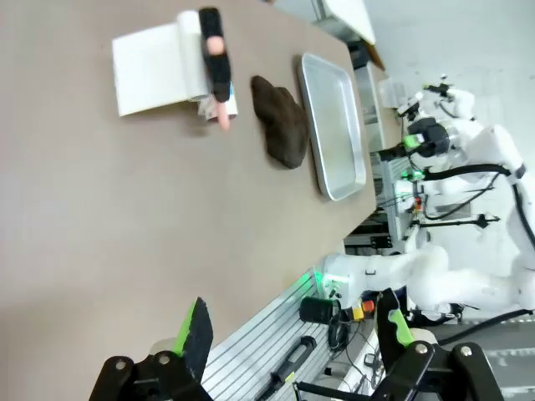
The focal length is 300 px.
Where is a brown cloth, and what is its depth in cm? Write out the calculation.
Position in the image: (277, 110)
Edge pixels: (270, 83), (296, 166)
Span in the image = √((296 − 270)² + (166 − 83)²) = 87 px
Real span ≈ 16.2 cm
Distance from the camera = focal length × real span / span in the image = 300 × 16.2 / 87 = 55.9 cm
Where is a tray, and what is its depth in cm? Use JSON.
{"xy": [326, 83], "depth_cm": 78.0}
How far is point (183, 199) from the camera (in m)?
0.39
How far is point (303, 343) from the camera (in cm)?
82.4
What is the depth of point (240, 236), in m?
0.47
